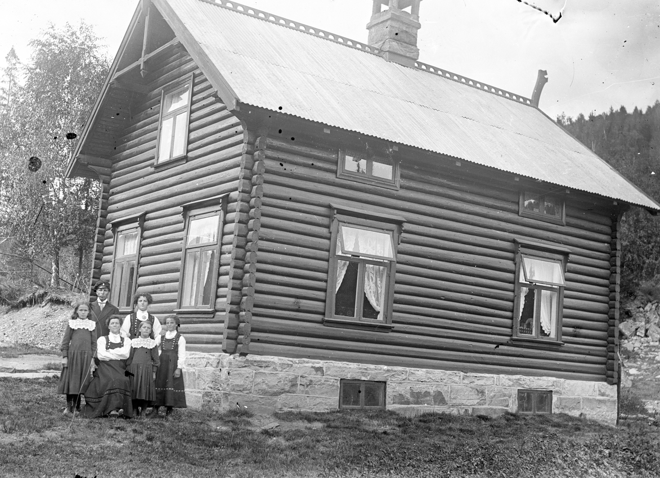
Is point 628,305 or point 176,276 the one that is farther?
point 628,305

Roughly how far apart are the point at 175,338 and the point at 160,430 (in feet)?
6.20

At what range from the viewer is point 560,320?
16.4 meters

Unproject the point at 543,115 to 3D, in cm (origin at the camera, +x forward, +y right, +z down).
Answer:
(2135, 591, -344)

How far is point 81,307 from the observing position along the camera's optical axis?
10956mm

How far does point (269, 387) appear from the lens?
12.2 m

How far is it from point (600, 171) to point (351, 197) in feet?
24.9

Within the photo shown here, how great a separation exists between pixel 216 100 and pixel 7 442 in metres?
7.09

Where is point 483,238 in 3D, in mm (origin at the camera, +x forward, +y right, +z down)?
(15343, 3046, -17)

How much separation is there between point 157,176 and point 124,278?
243 cm

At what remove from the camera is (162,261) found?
48.1ft

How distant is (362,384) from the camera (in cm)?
1336

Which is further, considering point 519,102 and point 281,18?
point 519,102

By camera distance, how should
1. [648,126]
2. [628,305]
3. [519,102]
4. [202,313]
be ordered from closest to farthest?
[202,313] < [519,102] < [628,305] < [648,126]

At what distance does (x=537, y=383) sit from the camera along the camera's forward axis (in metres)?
15.9

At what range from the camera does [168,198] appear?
14851 mm

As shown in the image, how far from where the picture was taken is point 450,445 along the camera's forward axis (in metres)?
10.9

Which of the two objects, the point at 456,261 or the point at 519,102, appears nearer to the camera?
the point at 456,261

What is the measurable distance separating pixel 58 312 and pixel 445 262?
793 inches

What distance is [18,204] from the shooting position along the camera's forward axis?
3341 centimetres

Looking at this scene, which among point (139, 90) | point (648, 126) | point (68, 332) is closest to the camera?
point (68, 332)

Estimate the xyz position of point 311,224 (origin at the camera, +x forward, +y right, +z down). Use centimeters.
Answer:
(1310, -31, -24)

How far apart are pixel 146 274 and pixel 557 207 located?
8762mm
